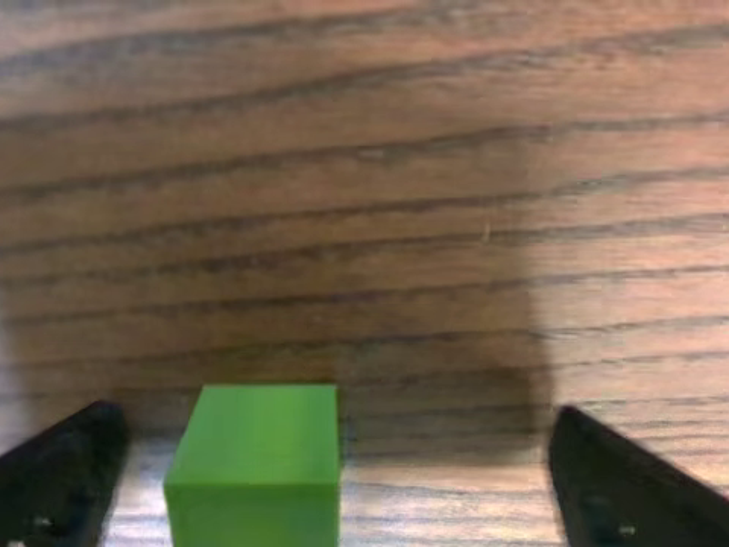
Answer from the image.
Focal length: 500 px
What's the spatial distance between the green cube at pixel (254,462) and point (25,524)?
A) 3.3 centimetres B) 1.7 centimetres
A) 3.3 centimetres
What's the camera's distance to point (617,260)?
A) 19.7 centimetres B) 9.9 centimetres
B) 9.9 centimetres
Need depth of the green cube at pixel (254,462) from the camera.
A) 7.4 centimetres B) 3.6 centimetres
A) 7.4 centimetres
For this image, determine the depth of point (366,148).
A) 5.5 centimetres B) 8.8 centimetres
B) 8.8 centimetres
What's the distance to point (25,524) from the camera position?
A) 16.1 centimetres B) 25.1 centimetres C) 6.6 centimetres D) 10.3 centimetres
C) 6.6 centimetres
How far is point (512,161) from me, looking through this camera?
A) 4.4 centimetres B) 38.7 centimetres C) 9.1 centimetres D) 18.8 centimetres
C) 9.1 centimetres
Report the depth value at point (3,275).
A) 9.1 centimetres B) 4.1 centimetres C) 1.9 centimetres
A) 9.1 centimetres
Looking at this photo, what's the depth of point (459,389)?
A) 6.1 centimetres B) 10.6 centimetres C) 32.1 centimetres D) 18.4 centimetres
B) 10.6 centimetres
